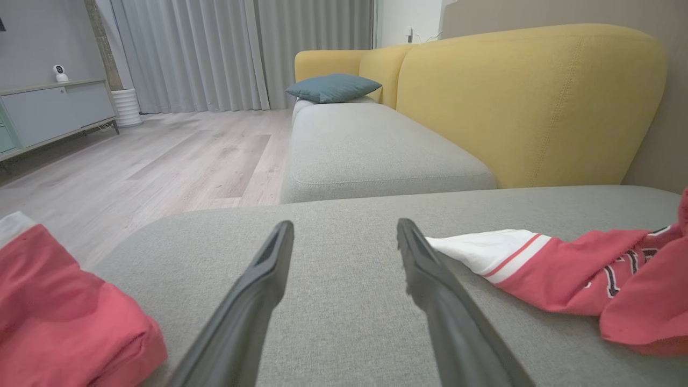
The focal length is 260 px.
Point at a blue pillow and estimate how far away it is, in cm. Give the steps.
Location: (337, 87)
Opposite edges: (287, 88), (378, 88)
Apparent size = 378 - 287 = 91 px
True size: about 62.4 cm
Distance from the camera = focal length * true size / apparent size = 260 * 62.4 / 91 = 178.3 cm
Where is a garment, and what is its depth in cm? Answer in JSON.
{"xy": [610, 276], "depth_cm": 22.8}
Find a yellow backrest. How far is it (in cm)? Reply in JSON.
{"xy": [540, 95], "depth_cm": 58.3}
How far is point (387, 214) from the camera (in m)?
0.407
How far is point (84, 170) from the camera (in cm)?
161.9
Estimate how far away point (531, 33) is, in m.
0.657
